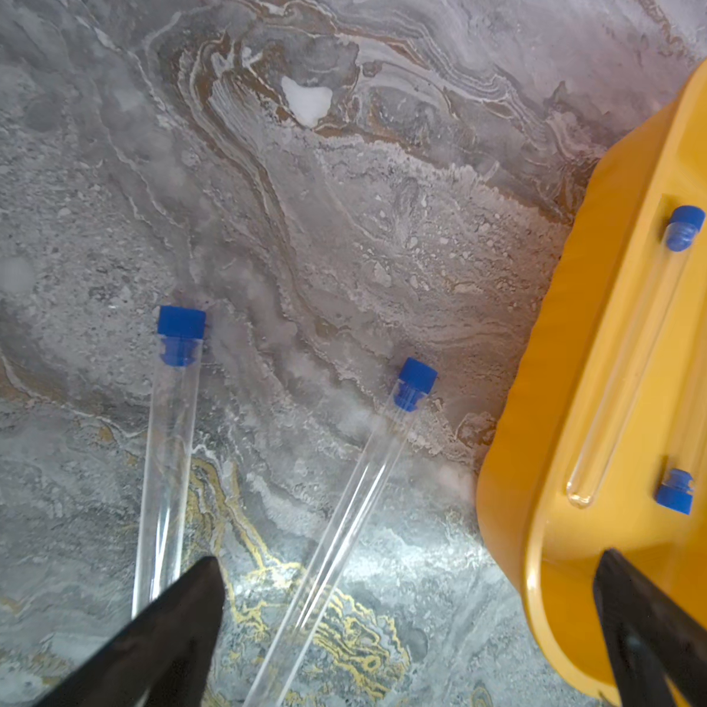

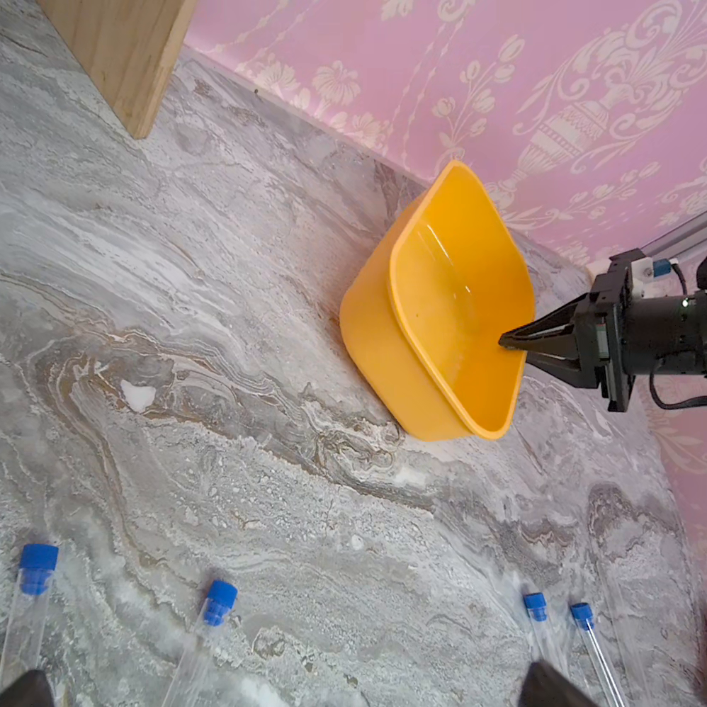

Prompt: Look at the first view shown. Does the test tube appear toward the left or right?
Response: Left

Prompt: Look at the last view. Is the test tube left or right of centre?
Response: Left

